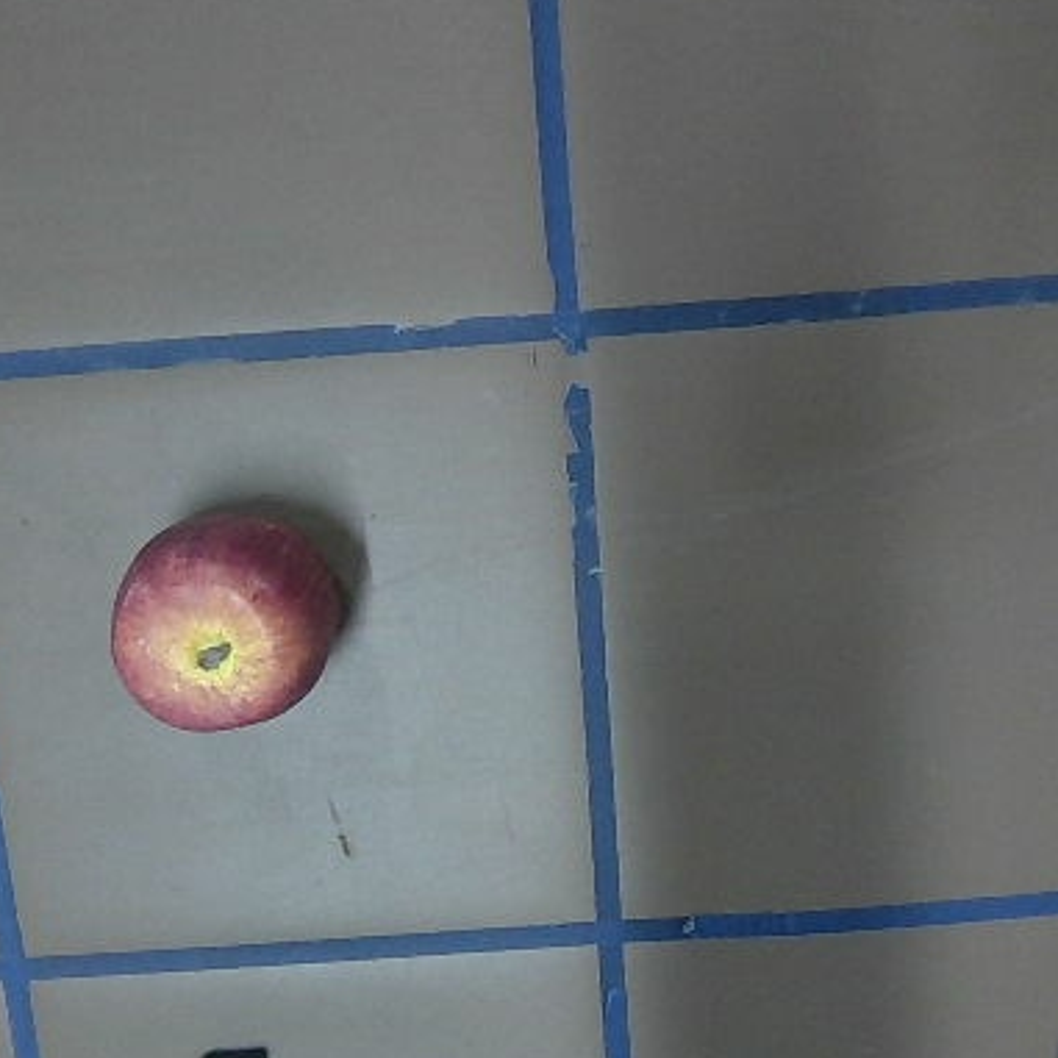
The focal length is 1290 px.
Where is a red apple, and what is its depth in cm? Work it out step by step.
Pixel: (226, 623)
Edge pixels: (112, 622), (342, 622)
Size in pixels = 342 - 112 = 230 px
Actual size: about 7.7 cm
Distance from the camera = focal length * actual size / size in pixels = 1290 * 7.7 / 230 = 43.2 cm
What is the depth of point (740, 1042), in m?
0.52
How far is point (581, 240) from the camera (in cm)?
45.8
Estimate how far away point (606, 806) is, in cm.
50.2
